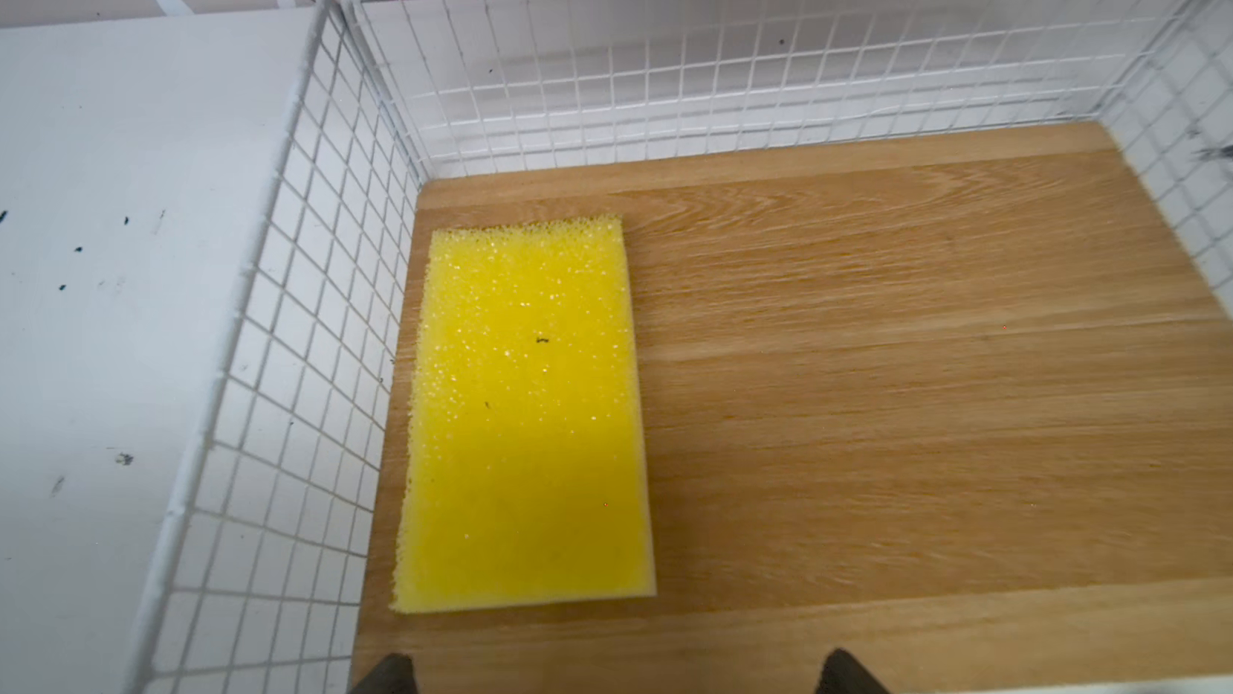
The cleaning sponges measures seven centimetres across.
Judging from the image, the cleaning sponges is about twelve centimetres long.
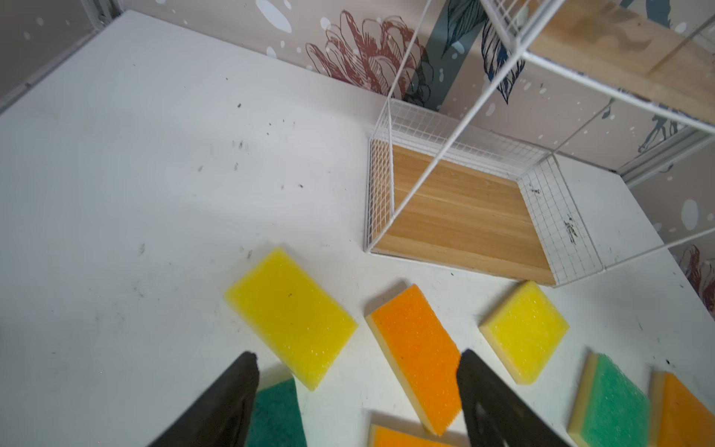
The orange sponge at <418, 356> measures seven centimetres across.
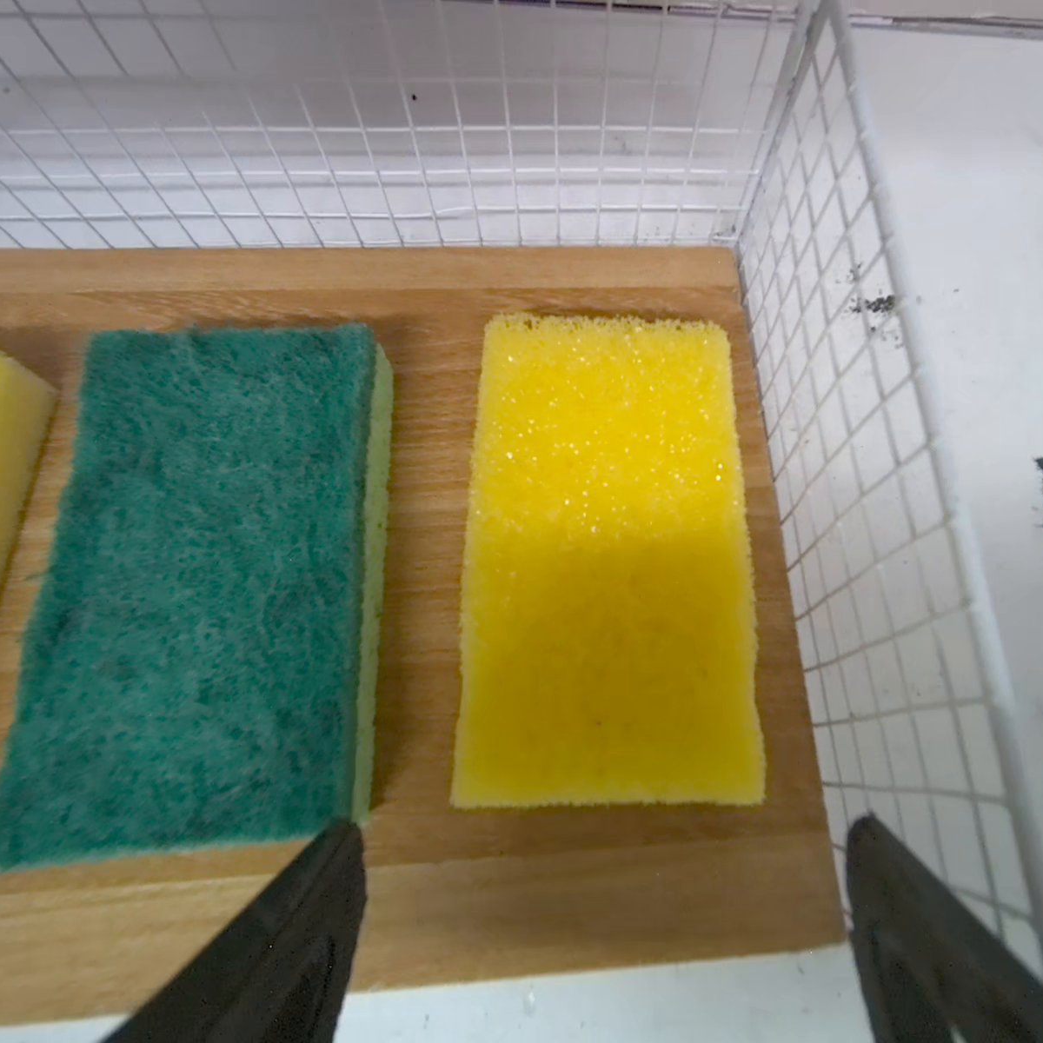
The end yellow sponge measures seven centimetres across.
